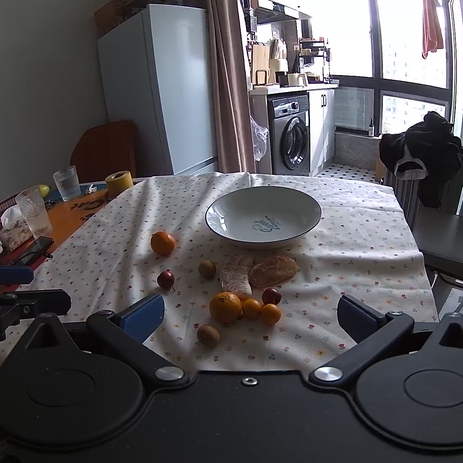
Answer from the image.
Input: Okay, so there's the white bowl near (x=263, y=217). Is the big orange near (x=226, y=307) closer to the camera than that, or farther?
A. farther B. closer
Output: B
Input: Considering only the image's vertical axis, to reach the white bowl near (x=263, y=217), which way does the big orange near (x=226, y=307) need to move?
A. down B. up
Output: B
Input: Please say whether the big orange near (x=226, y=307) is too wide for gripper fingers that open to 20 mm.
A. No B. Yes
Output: B
